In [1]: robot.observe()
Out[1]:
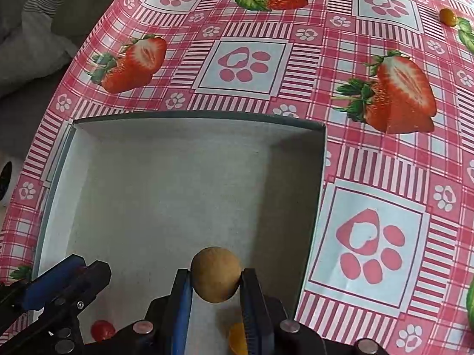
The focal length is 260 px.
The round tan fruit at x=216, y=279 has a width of 22 mm.
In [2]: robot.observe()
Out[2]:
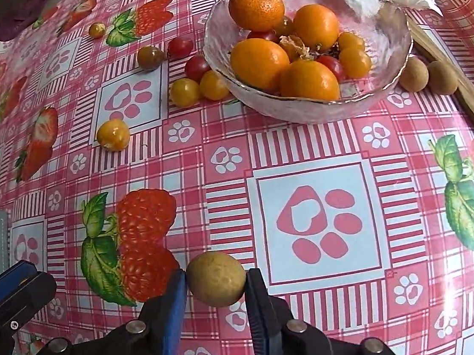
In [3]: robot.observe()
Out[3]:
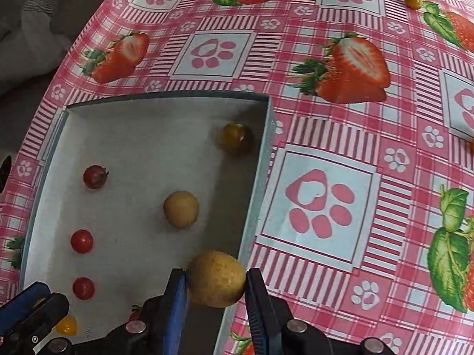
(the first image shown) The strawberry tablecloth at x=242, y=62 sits 199 mm from the camera.
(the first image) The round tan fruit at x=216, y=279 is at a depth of 110 mm.
